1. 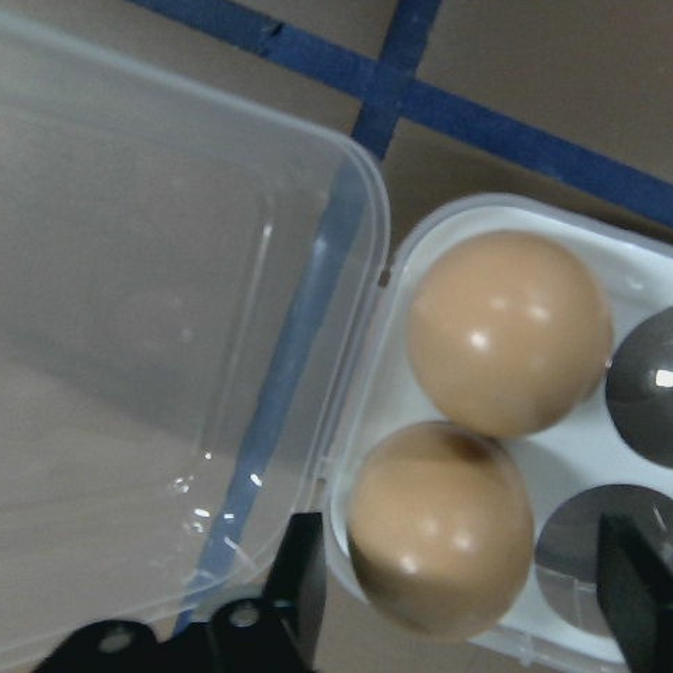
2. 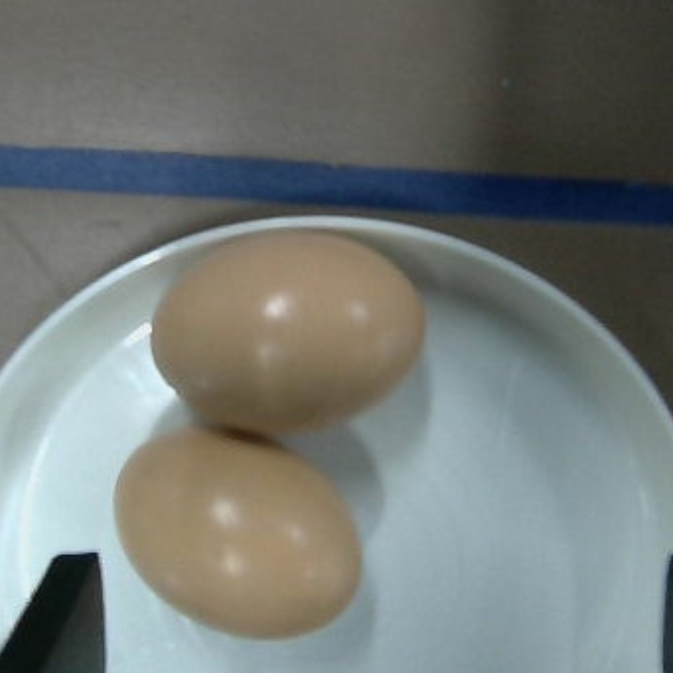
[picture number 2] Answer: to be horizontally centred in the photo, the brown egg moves right.
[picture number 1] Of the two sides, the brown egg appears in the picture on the right.
